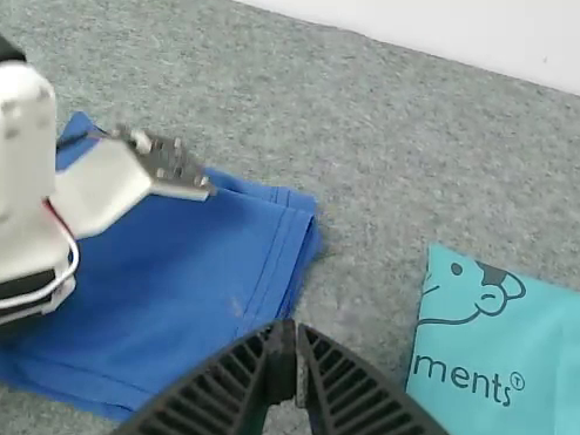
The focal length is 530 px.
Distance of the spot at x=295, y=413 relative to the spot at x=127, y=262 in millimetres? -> The distance is about 133 millimetres.
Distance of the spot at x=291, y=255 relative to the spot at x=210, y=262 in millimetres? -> The distance is about 51 millimetres.
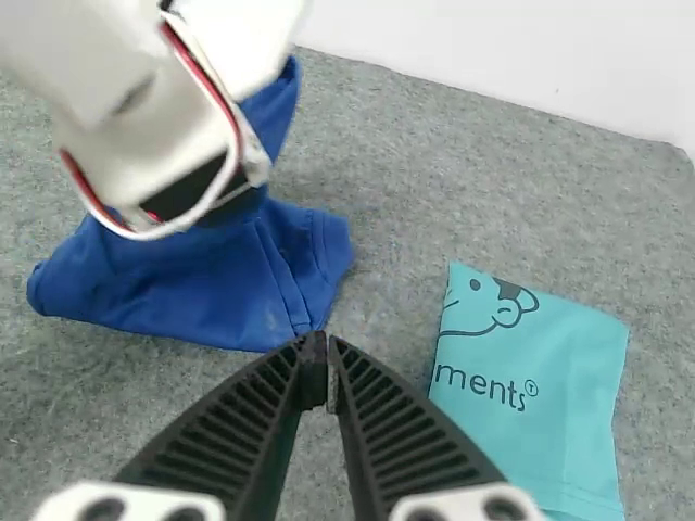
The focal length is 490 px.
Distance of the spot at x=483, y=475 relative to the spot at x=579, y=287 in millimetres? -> The distance is about 392 millimetres.
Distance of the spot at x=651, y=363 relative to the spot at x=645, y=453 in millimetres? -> The distance is about 80 millimetres.
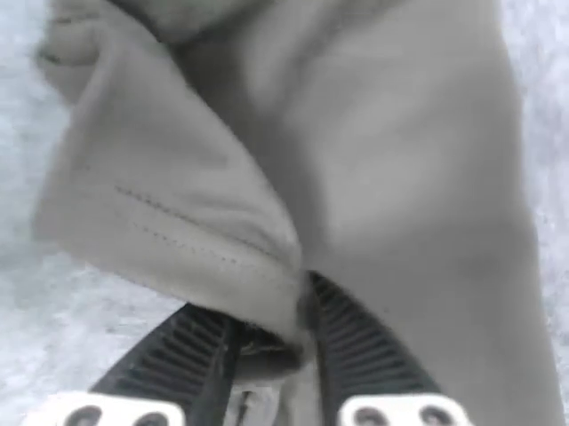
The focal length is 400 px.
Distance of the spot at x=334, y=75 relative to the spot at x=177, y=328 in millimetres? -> The distance is about 95 millimetres.
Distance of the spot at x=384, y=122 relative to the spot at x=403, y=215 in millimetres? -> The distance is about 36 millimetres.
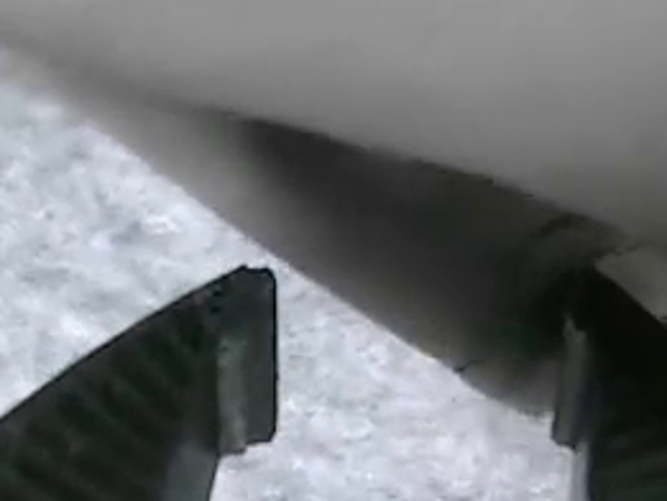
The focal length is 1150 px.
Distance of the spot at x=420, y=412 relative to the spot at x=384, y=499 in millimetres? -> The distance is about 18 millimetres.
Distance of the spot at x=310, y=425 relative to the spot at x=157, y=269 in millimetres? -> The distance is about 31 millimetres.
